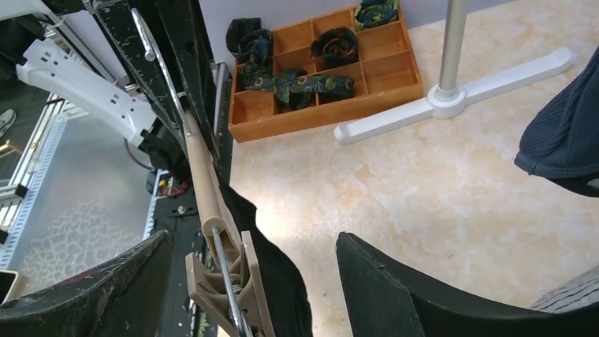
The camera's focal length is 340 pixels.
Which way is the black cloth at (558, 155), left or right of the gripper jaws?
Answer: Right.
